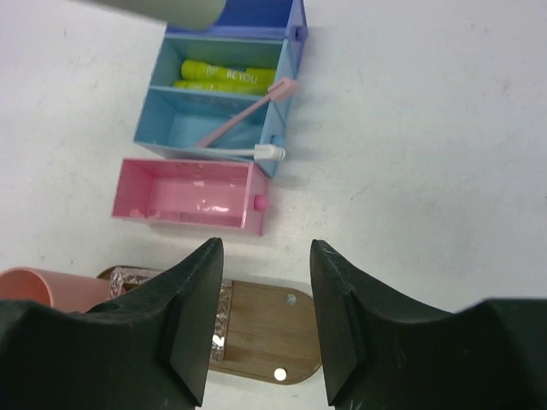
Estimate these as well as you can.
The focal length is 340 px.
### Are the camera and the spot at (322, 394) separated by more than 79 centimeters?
nope

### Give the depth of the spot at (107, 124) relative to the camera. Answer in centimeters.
51.1 centimeters

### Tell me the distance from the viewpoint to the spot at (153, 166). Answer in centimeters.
41.5 centimeters

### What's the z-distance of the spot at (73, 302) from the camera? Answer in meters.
0.314 meters

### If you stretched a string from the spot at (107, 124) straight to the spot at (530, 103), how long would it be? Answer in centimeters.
56.2 centimeters

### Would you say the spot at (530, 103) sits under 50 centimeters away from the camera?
yep

